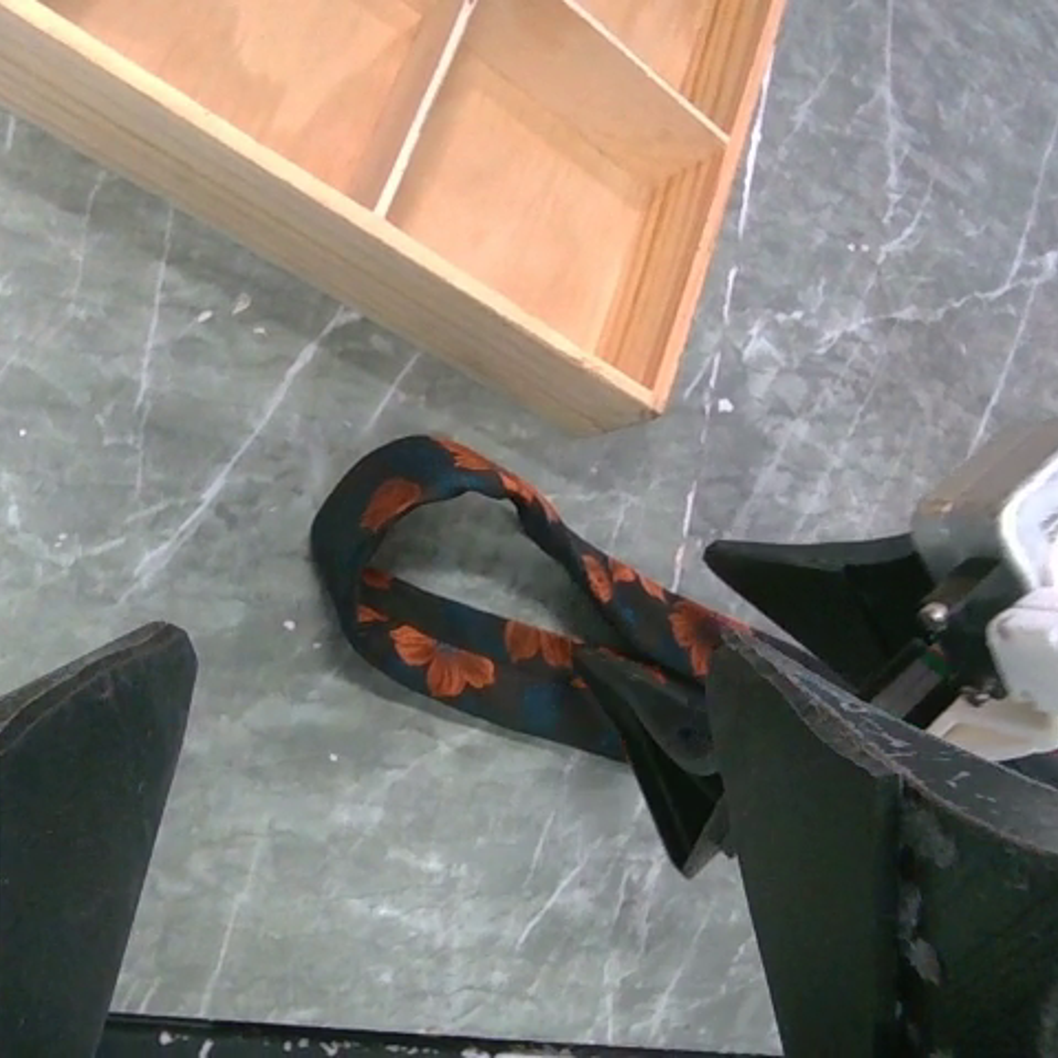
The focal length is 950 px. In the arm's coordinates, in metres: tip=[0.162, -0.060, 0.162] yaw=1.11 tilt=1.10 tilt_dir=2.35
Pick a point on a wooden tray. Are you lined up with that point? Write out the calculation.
Wooden tray: at (461, 153)
Going straight down, the gripper lands at: (181, 643)
Offset right in the picture ≈ 0.088 m
Offset up in the picture ≈ 0.174 m
Picture right, in the arm's axes = (cos(yaw), sin(yaw)) = (cos(1.11), sin(1.11)) = (0.445, 0.896)
Picture up, in the arm's axes = (-sin(yaw), cos(yaw)) = (-0.896, 0.445)
Move = offset right × picture right + offset up × picture up = 0.088 × (0.445, 0.896) + 0.174 × (-0.896, 0.445) = (-0.117, 0.156) m
Target = tip + move = (0.162, -0.060) + (-0.117, 0.156) = (0.045, 0.096) m
Length of the move = √((-0.117)² + 0.156²) = 0.195 m
Lined up (within 0.02 m)? 0.195 ≥ 0.02, so no
